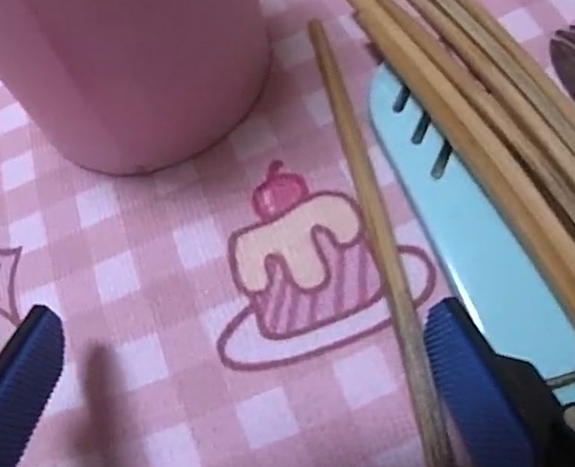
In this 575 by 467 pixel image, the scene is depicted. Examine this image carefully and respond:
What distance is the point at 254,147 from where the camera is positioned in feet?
0.489

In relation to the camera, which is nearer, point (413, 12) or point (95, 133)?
point (95, 133)

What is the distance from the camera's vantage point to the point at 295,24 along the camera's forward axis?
166mm

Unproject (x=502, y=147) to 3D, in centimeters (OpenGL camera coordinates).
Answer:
(5.8, 2.2, -13.5)

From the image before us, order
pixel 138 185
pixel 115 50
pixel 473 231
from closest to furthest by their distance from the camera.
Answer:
pixel 115 50
pixel 473 231
pixel 138 185

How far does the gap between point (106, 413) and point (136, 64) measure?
0.277ft

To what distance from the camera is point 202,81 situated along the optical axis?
0.424ft

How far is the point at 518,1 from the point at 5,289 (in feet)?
0.615

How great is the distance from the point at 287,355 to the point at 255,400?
1.3 cm

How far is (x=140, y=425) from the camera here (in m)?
0.122

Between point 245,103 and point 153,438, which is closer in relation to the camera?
point 153,438

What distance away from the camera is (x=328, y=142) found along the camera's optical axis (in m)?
0.147

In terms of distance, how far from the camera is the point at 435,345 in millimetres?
113

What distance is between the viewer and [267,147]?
0.148 metres

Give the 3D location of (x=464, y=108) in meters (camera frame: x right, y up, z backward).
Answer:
(0.049, 0.033, -0.139)

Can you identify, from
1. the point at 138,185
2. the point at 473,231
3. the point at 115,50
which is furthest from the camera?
the point at 138,185

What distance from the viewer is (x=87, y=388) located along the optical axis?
12.6 centimetres

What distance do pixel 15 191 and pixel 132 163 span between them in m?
0.043

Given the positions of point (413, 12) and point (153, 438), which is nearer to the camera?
point (153, 438)

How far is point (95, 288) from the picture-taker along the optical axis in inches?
5.41

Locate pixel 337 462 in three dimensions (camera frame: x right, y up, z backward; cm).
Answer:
(1.2, -5.2, -11.4)

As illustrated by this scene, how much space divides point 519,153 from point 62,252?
0.129m

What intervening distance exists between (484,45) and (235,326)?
0.360 feet
